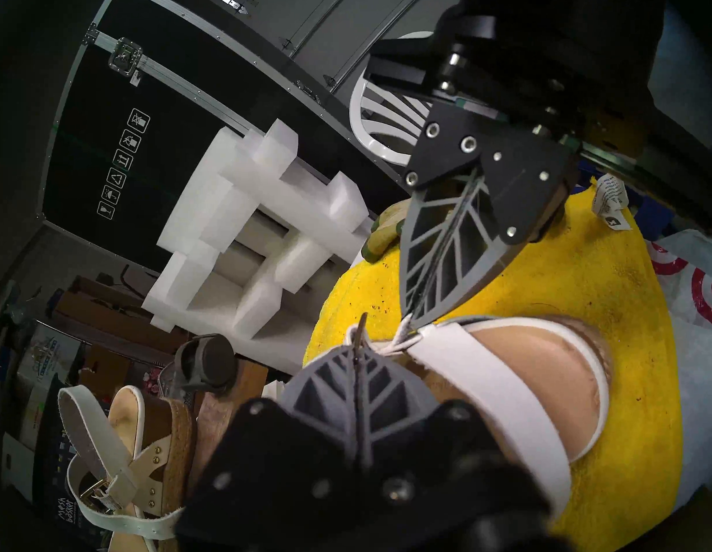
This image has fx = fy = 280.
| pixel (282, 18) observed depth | 216.7cm |
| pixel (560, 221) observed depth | 19.0cm |
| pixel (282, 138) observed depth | 73.5cm |
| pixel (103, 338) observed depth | 185.9cm |
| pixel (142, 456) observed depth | 17.5cm |
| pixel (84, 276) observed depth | 217.8cm |
